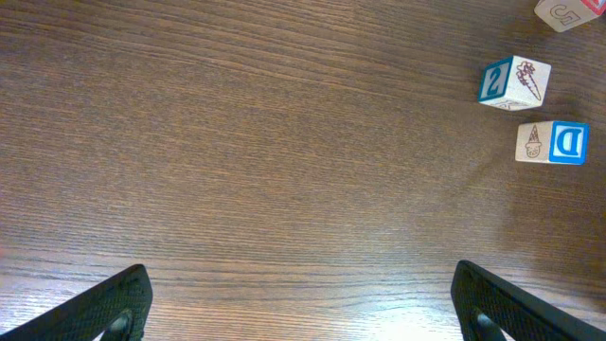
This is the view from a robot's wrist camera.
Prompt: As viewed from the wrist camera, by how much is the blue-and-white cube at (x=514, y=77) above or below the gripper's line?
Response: Up by 1.5 in

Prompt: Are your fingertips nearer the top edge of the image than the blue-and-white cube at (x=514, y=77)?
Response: No

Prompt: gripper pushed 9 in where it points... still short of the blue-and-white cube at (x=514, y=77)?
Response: No

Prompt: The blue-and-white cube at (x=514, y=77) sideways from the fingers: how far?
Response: Right by 5.9 in

